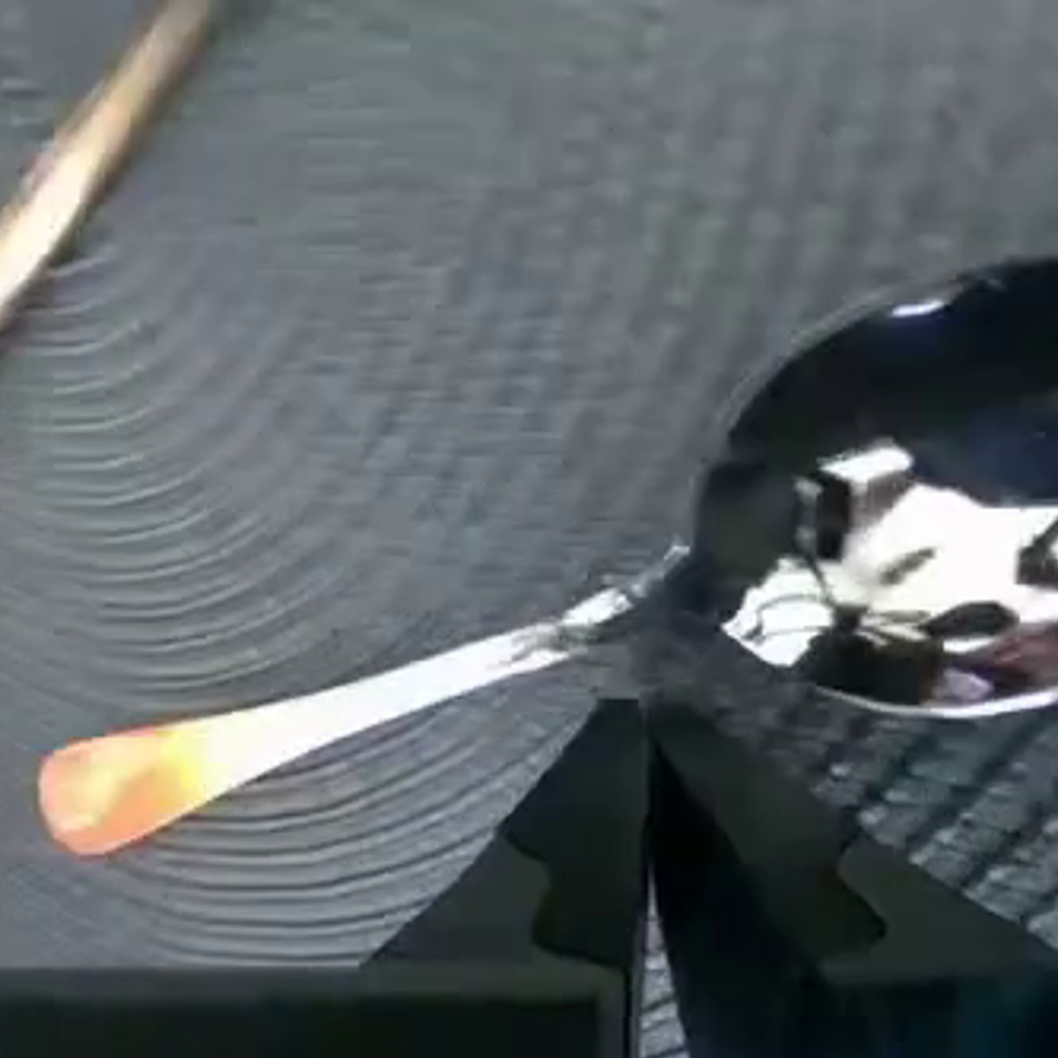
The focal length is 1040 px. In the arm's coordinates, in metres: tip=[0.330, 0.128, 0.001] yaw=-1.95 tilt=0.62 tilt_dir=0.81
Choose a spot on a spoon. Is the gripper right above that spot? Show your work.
Spoon: pixel (945, 573)
Going straight down, the gripper lands at: (654, 749)
Gap right in the picture: about 0.030 m
Gap up in the picture: about 0.022 m
Picture right, in the arm's axes = (cos(yaw), sin(yaw)) = (cos(-1.95), sin(-1.95)) = (-0.370, -0.929)
Picture up, in the arm's axes = (-sin(yaw), cos(yaw)) = (0.929, -0.370)
Move = gap right * picture right + gap up * picture up = 0.030 * (-0.370, -0.929) + 0.022 * (0.929, -0.370) = (0.009, -0.036) m
Target = tip + move = (0.330, 0.128) + (0.009, -0.036) = (0.339, 0.092) m
Distance to move = sqrt(0.009^2 + (-0.036)^2) = 0.037 m
Lined up (within 0.02 m)? 0.037 >= 0.02, so no
